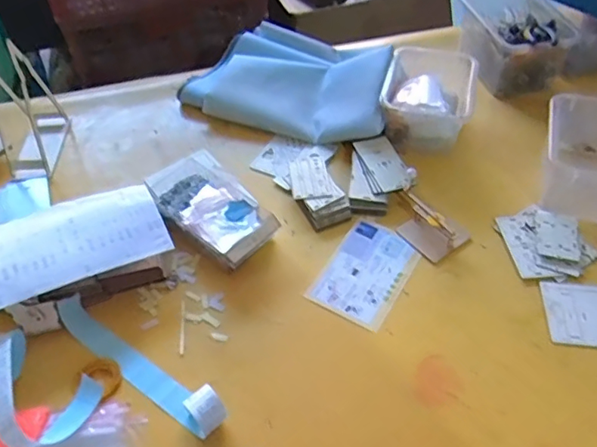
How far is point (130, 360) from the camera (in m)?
0.77
